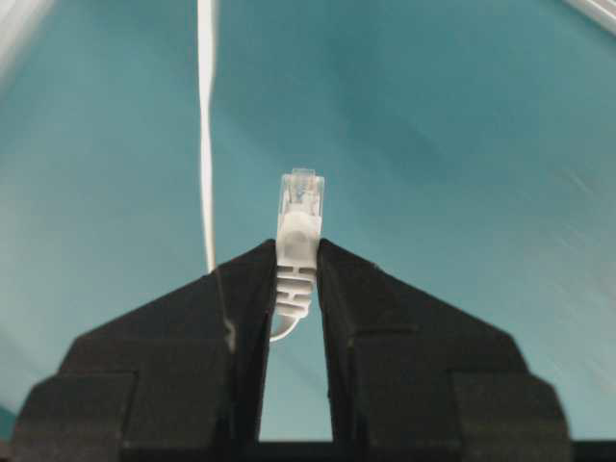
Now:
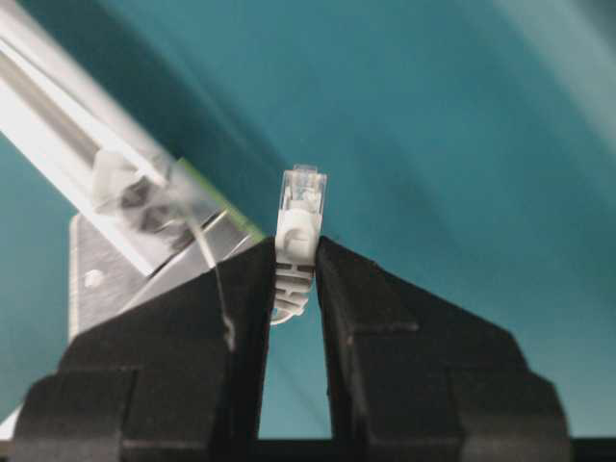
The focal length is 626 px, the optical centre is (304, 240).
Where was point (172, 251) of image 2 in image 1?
out of view
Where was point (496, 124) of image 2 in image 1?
out of view
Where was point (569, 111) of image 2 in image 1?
out of view
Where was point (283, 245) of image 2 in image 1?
moved
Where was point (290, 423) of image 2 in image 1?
out of view
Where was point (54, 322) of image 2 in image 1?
out of view
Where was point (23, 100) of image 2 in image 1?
out of view
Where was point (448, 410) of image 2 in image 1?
on the gripper
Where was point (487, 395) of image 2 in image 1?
on the gripper
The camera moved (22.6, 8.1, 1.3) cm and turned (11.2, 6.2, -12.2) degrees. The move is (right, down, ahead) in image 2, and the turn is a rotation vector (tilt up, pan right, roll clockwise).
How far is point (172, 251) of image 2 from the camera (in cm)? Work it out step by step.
In image 1: out of view, so can't triangulate
Estimated depth ~ 17.9 cm
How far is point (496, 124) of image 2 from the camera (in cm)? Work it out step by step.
In image 1: out of view, so can't triangulate
Estimated depth ~ 22.1 cm
